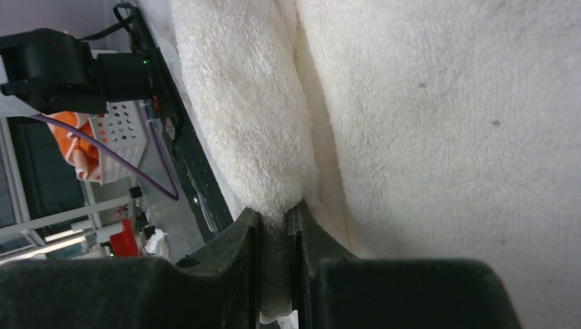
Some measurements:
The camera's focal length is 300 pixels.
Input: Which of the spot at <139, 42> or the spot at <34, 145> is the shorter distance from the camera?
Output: The spot at <139, 42>
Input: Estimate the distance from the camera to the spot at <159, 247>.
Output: 26.5 inches
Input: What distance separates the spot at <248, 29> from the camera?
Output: 5.1 inches
